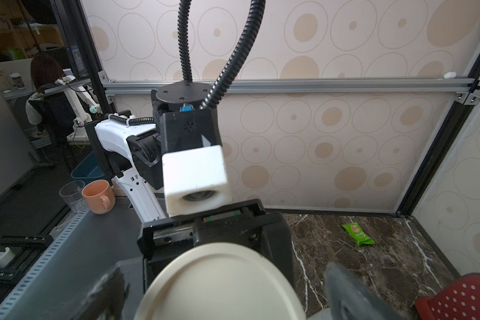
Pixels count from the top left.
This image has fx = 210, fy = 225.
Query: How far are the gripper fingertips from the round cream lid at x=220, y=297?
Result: 8 mm in a straight line.
